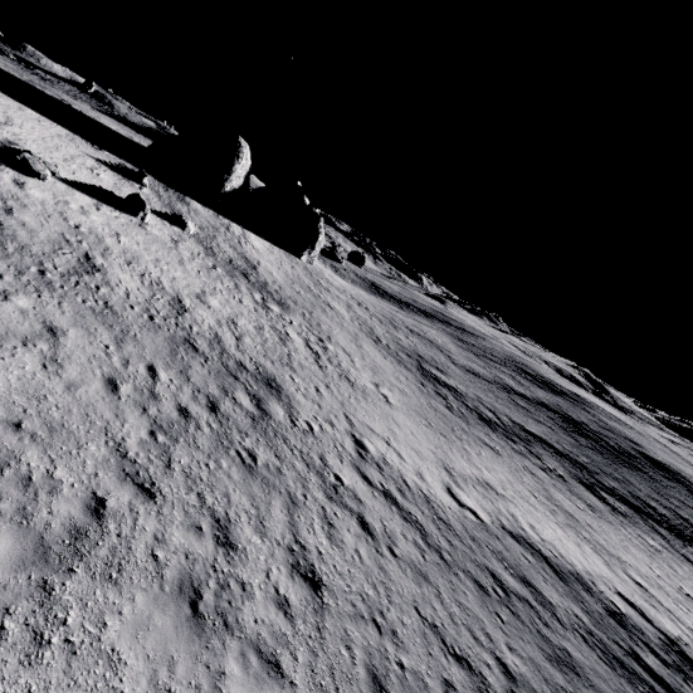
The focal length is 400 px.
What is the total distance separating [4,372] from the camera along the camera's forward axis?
8673 mm

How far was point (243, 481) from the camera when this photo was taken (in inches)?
416

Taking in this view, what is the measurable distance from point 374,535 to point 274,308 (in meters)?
17.4

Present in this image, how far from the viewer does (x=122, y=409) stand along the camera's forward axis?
1005 cm

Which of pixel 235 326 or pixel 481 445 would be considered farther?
pixel 481 445

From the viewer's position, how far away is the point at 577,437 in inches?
1601

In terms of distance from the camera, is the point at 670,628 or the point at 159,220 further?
the point at 159,220

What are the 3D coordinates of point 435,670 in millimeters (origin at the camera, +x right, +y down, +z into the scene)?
(1932, 7050, 9011)

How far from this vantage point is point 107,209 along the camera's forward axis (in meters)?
20.8

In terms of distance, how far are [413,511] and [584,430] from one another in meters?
37.9

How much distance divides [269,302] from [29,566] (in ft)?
71.0

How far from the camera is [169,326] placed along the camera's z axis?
50.0 ft

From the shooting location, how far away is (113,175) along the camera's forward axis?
25.6 m

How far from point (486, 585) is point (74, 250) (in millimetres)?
18655

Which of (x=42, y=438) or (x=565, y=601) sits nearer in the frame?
(x=42, y=438)

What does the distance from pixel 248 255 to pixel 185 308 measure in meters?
16.8

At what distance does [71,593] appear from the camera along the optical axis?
615cm

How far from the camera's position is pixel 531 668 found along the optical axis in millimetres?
10757

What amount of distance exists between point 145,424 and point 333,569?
5.88 meters

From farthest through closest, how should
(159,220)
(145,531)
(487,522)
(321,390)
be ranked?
1. (159,220)
2. (321,390)
3. (487,522)
4. (145,531)

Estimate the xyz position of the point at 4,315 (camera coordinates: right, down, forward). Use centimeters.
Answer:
(-876, -82, 1008)

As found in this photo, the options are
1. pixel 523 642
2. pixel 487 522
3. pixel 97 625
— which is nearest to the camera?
pixel 97 625

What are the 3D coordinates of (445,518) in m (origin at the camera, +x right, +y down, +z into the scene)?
(3.67, 6.38, 15.22)
